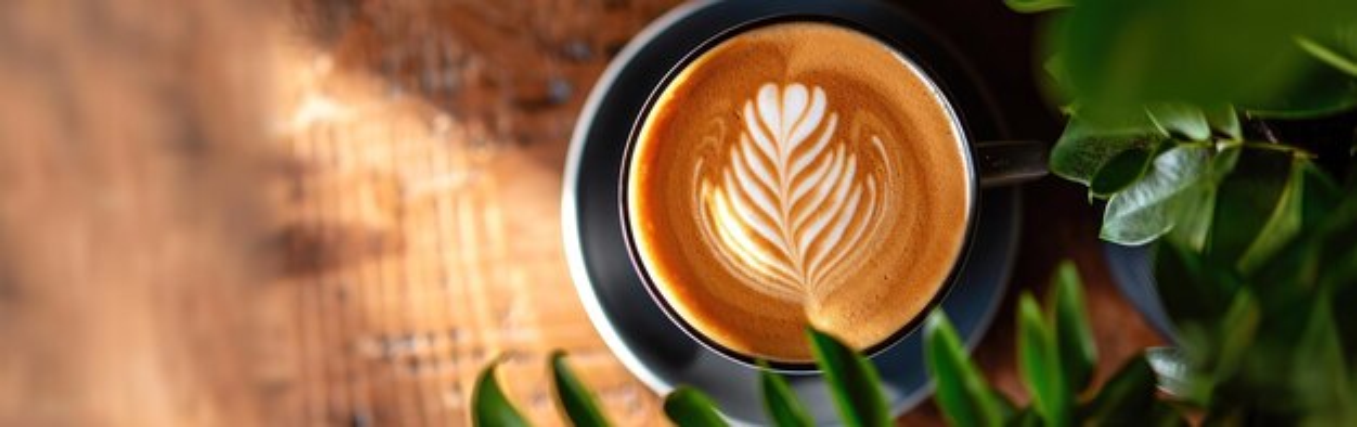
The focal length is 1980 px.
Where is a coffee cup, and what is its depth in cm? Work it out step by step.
Position in the image: (803, 189)
Edge pixels: (625, 220), (1045, 146)
Apparent size = sqrt((1045 - 625)**2 + (220 - 146)**2) = 426 px
Actual size ~ 12.4 cm
Distance from the camera = focal length * actual size / apparent size = 1980 * 12.4 / 426 = 57.6 cm
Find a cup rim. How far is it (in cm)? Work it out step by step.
Position in the image: (918, 70)
Edge pixels: (623, 235), (970, 139)
Apparent size = sqrt((970 - 623)**2 + (235 - 139)**2) = 360 px
Actual size ~ 10.2 cm
Distance from the camera = focal length * actual size / apparent size = 1980 * 10.2 / 360 = 56.1 cm
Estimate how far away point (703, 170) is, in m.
0.581
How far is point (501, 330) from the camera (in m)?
0.640
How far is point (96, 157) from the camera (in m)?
0.684
